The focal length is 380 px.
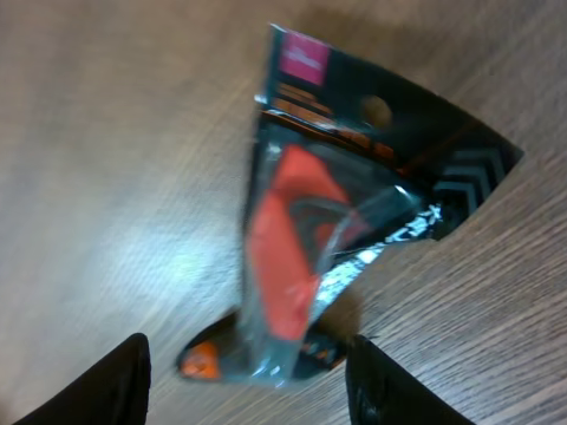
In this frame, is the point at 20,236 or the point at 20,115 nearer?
the point at 20,115

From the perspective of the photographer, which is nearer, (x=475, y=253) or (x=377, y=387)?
(x=377, y=387)

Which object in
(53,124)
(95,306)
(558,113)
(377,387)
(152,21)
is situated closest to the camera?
(377,387)

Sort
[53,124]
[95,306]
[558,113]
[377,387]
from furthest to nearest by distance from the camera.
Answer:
[95,306] → [53,124] → [558,113] → [377,387]

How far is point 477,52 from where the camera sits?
0.122m

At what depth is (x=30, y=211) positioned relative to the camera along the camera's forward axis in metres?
0.206

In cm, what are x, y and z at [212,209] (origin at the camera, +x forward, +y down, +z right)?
(16.6, -0.1, -3.2)

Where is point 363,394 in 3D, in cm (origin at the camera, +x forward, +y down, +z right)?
(8.2, 3.8, 1.7)

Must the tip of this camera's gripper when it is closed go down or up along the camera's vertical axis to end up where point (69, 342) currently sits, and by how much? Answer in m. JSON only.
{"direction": "down", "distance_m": 0.046}

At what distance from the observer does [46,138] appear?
0.188 m

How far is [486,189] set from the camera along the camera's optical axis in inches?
4.69

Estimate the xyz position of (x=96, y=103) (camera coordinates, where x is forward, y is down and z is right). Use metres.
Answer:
(0.172, -0.051, -0.088)

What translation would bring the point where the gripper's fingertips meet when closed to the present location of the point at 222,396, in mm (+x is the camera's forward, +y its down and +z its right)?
(98, 59, -22)

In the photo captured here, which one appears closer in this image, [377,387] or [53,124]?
[377,387]

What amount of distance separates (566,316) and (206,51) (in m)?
0.158

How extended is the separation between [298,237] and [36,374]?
0.754 ft

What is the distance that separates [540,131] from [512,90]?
0.60 inches

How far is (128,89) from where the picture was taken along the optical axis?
16.5cm

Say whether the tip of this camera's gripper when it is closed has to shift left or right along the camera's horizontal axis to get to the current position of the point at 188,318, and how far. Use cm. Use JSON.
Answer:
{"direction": "left", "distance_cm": 3.8}

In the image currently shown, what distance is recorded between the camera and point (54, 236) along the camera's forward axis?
0.670 feet

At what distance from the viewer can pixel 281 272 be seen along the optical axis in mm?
140

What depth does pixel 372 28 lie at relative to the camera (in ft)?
0.423

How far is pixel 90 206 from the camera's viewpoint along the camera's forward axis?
18.9 centimetres

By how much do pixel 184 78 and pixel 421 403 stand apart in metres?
0.140

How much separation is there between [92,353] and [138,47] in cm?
17.5

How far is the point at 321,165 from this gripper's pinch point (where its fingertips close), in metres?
0.064

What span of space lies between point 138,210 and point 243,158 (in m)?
0.063
